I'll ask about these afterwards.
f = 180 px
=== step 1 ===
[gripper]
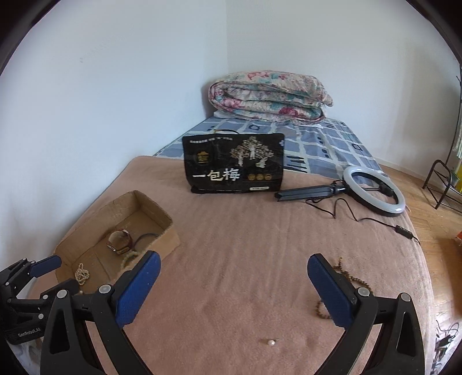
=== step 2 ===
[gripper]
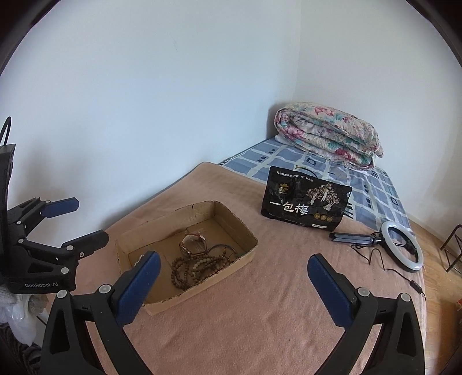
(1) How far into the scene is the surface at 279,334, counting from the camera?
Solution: Approx. 245 mm
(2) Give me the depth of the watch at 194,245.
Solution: Approx. 385 mm
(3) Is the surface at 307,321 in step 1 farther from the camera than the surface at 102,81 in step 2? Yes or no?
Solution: No
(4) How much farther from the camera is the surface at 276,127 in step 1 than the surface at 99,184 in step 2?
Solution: 563 mm
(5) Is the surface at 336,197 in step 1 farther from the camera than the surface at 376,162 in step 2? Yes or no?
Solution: No
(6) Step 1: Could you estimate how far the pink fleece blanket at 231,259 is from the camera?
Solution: Approx. 306 mm
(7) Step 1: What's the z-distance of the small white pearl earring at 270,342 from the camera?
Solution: Approx. 188 mm
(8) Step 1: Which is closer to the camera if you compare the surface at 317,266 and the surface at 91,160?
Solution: The surface at 317,266
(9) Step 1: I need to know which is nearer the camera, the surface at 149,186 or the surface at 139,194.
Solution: The surface at 139,194
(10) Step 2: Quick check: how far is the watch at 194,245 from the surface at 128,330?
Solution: Approx. 240 mm
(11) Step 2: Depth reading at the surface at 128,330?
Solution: Approx. 213 mm
